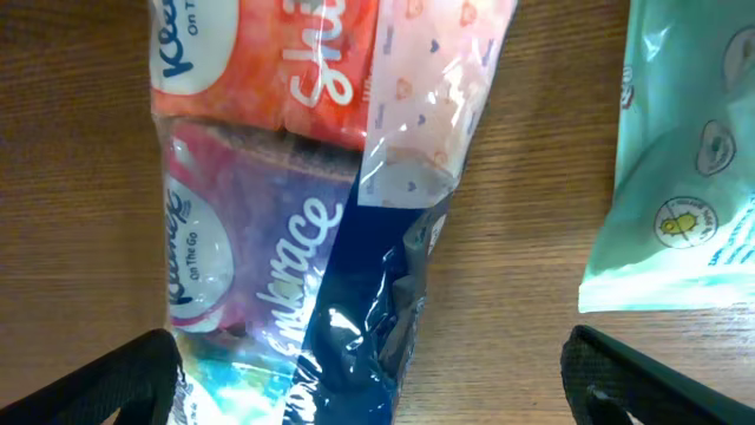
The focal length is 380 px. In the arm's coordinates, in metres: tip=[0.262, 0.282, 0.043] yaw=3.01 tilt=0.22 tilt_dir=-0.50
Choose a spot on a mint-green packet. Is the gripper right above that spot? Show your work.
Mint-green packet: at (673, 260)
Spot straight below the gripper: (405, 252)
Gap right in the picture ≈ 0.072 m
Gap up in the picture ≈ 0.022 m, after correcting for the viewing angle (in raw pixels, the point is below the landing spot)
Picture right, in the arm's axes = (cos(yaw), sin(yaw)) = (cos(3.01), sin(3.01)) = (-0.991, 0.131)
Picture up, in the arm's axes = (-sin(yaw), cos(yaw)) = (-0.131, -0.991)
Move = gap right * picture right + gap up * picture up = 0.072 * (-0.991, 0.131) + 0.022 * (-0.131, -0.991) = (-0.074, -0.012) m
Target = tip + move = (0.262, 0.282) + (-0.074, -0.012) = (0.188, 0.270) m
Distance to move = sqrt((-0.074)^2 + (-0.012)^2) = 0.075 m
Lined up (within 0.02 m)? 0.075 >= 0.02, so no
